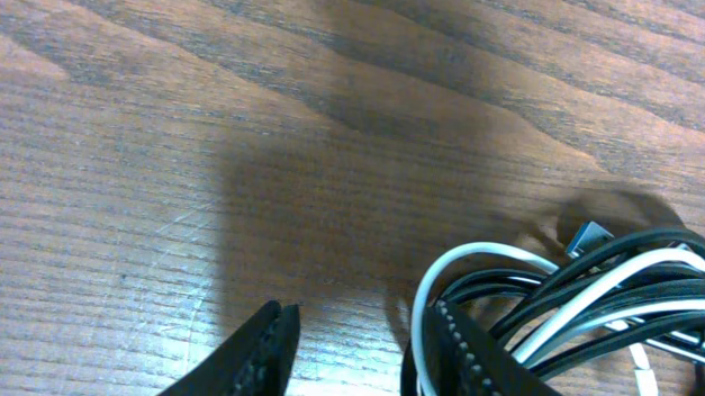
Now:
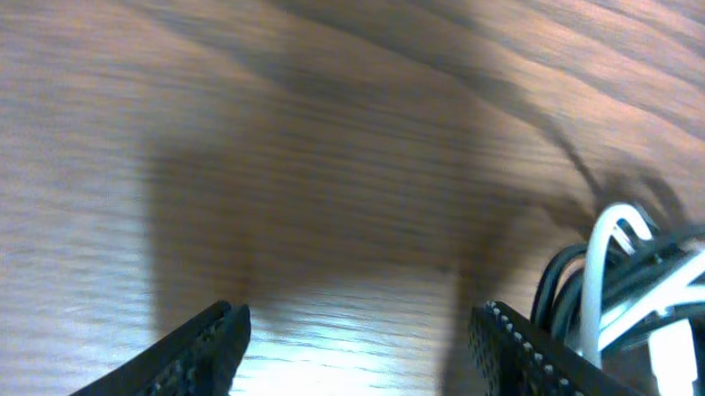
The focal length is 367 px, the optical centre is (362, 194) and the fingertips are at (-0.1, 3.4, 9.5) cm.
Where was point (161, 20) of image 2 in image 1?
[240, 72]
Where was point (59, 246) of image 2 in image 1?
[153, 273]
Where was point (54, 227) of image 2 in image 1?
[150, 255]
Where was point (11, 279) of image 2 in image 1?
[117, 300]
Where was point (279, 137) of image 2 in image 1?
[338, 170]
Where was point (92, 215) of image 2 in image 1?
[180, 244]
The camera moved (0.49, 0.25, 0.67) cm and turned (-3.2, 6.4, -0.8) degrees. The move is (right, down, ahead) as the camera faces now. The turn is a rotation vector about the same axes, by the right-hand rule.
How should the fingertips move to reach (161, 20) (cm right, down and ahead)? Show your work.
Same point in image 1: (240, 72)
Lens distortion: small
With the camera's turn undone = (240, 72) rotated by (3.2, -6.4, 0.8) degrees = (191, 40)
Shift in x = 191 - 161 = 30 px
Pixels from centre = 191 - 362 = -171 px
Depth = (focal length × move right - pixels from centre × move ahead) / shift = (367 × 0.49 - (-171) × 0.67) / 30 = (179.83 - (-114.57)) / 30 = 294.4 / 30 = 9.8 cm
Right of the camera = (x - centre x) × depth / focal length = (161 - 362) × 9.8 / 367 = -5.4 cm
Down from the camera = (y - centre y) × depth / focal length = (20 - 194) × 9.8 / 367 = -4.6 cm
From the fingertips = (right, down, depth) - fingertips = (-5.4, -4.6, 9.8) - (-0.1, 3.4, 9.5) = (-5.3, -8.0, 0.3) cm
Would closing now pinch that exact spot? no
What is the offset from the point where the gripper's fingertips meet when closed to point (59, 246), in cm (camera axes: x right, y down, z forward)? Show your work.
Same point in image 1: (153, 273)
Lens distortion: small, but the shift is too small to rely on once the turn is undone
Depth ≈ 9.2 cm
Right of the camera = (x - centre x) × depth / focal length = (59 - 362) × 9.2 / 367 = -7.6 cm
Down from the camera = (y - centre y) × depth / focal length = (246 - 194) × 9.2 / 367 = 1.3 cm
From the fingertips = (right, down, depth) - fingertips = (-7.6, 1.3, 9.2) - (-0.1, 3.4, 9.5) = (-7.5, -2.1, -0.3) cm
Would closing now pinch that exact spot? no
